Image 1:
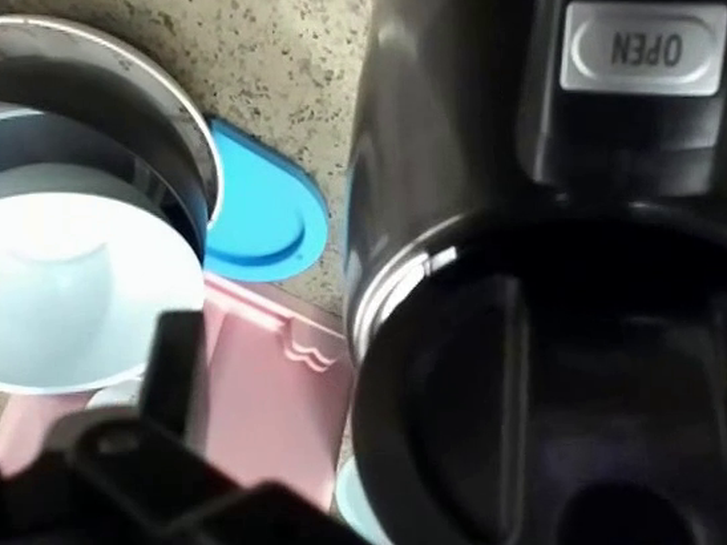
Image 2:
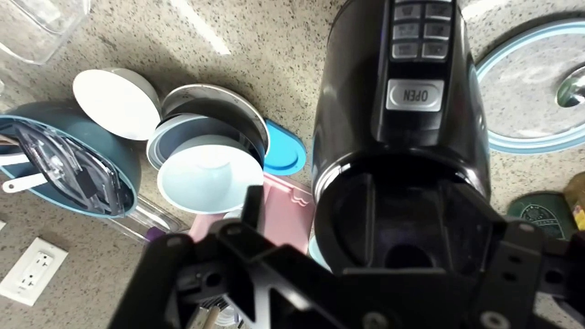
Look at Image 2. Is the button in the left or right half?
right
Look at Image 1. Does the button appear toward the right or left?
right
